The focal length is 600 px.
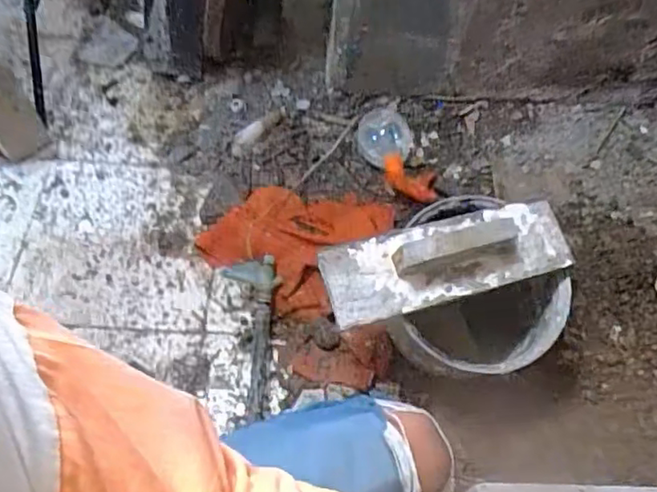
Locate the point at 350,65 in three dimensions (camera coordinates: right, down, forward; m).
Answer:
(0.040, -0.331, 1.100)

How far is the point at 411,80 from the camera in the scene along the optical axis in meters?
1.103

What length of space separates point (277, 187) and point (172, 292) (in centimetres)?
24.2

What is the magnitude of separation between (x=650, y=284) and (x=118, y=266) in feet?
2.711

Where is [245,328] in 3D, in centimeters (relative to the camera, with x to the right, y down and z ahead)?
(-12.3, 12.3, 90.0)

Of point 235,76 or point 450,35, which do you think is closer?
point 450,35

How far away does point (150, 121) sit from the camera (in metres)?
1.096

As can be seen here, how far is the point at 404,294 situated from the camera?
0.714 meters

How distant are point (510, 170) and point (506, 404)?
16.88 inches

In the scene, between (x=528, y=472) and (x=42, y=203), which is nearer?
(x=528, y=472)

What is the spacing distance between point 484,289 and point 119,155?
0.676m

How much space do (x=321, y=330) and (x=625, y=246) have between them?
1.687 feet

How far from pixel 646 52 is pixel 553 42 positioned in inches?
6.69

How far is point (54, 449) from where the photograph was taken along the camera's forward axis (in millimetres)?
264

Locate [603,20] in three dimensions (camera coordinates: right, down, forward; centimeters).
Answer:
(45.8, -37.6, 98.5)

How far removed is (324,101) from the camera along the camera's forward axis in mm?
1172

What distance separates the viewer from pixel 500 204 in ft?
2.570

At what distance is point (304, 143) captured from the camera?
3.519ft

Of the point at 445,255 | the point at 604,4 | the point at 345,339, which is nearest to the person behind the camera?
the point at 445,255

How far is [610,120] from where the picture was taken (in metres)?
1.111

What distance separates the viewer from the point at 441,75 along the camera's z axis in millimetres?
1089

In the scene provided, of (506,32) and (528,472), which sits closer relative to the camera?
(528,472)

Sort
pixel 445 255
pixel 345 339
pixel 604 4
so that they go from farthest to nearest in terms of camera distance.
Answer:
pixel 604 4 > pixel 345 339 > pixel 445 255
